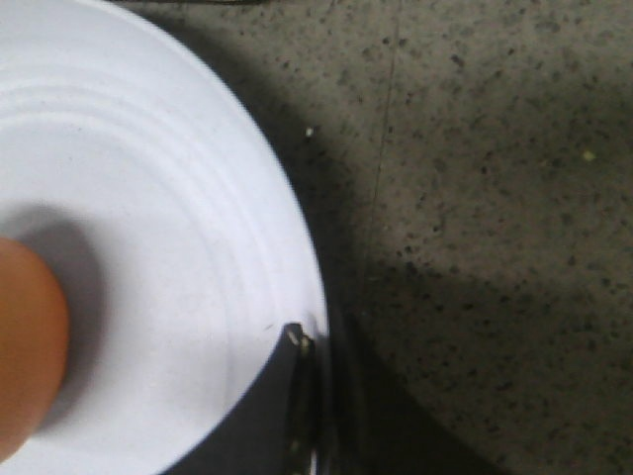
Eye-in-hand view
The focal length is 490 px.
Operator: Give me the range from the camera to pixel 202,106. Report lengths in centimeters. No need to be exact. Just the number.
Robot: 14
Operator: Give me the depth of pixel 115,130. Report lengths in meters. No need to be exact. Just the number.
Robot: 0.15
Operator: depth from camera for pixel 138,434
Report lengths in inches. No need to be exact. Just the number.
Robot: 6
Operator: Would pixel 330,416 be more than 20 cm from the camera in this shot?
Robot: no
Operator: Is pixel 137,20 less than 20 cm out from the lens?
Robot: yes
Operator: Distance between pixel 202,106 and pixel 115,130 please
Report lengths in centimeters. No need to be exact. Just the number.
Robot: 3
